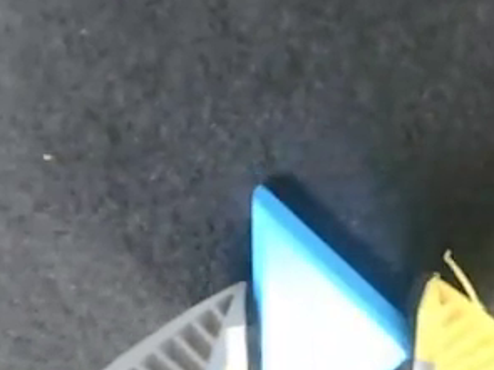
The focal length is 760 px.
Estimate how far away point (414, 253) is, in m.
0.11
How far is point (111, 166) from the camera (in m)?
0.10
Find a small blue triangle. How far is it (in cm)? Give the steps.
Location: (332, 335)
Edge pixels: (259, 327), (407, 324)
Apparent span = √((407 - 259)² + (327 - 324)²) = 148 px
True span ≈ 2.2 cm
Distance = focal length · true span / apparent span = 760 · 2.2 / 148 = 11.3 cm
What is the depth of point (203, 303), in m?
0.11
